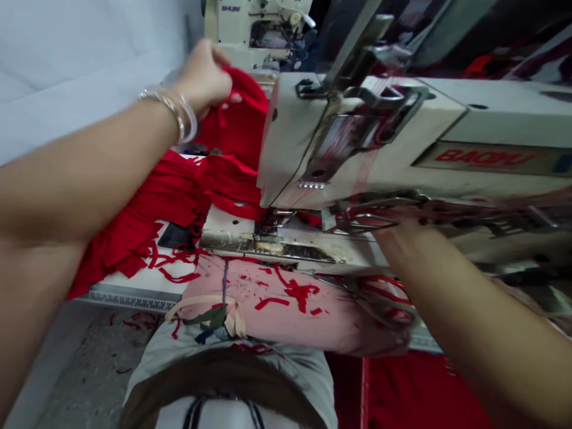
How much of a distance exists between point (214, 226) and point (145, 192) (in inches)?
7.72

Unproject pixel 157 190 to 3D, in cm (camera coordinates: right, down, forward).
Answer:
(-25.0, -6.6, 31.7)

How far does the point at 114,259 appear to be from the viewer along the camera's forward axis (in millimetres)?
227

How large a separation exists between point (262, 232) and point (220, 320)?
0.612 feet

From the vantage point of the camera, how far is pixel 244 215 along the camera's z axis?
0.290 m

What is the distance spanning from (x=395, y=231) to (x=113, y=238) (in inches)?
15.33

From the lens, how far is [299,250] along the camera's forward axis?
282 mm

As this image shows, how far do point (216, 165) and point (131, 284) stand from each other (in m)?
0.301

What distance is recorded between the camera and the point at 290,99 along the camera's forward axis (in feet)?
0.358

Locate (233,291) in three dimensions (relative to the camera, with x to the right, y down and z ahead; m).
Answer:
(-0.080, 0.163, 0.286)

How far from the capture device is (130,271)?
0.254 metres

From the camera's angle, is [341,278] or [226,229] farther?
[341,278]

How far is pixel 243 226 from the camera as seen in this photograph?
0.280 meters

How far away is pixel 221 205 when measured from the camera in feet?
0.917

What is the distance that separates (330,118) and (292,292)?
0.314 meters

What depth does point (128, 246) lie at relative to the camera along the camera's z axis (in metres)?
0.241

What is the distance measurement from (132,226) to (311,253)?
0.296m

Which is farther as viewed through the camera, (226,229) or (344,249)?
(344,249)

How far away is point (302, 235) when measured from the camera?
298 millimetres

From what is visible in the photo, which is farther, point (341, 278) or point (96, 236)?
point (341, 278)

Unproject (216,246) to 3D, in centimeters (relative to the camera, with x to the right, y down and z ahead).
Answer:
(-9.4, 6.0, 24.5)
